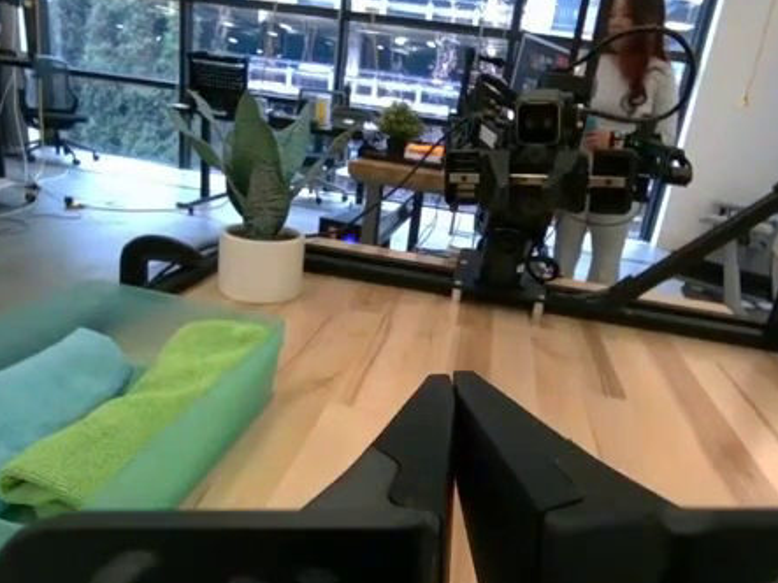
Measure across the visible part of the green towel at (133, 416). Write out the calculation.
Actual span ≈ 19.3 cm
Edges: (22, 503), (253, 323)
Apparent span = sqrt((253 - 22)^2 + (503 - 323)^2) = 293 px
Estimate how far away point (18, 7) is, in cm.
377.0
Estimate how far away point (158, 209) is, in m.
4.08
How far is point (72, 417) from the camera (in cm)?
36.3
